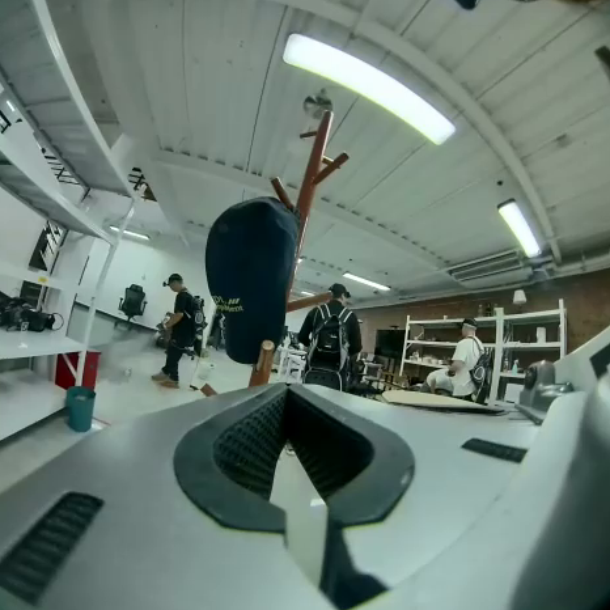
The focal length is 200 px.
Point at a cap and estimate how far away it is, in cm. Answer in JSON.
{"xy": [250, 246], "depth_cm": 26.7}
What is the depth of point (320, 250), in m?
3.82
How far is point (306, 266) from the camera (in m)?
4.41
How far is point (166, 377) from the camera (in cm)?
246.6
